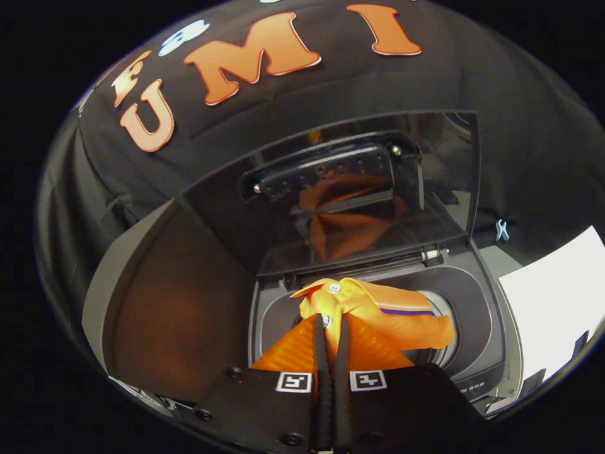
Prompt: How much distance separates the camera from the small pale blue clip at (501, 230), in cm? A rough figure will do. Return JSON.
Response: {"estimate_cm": 74}

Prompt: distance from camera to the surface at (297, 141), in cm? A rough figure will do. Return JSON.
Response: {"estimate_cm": 20}

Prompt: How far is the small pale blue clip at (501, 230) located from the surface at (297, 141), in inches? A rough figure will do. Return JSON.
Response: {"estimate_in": 50}

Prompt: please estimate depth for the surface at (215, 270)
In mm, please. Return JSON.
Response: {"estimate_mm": 298}

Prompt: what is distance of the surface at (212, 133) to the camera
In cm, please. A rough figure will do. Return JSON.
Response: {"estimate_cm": 56}

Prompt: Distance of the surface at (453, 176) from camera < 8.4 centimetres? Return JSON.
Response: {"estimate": false}

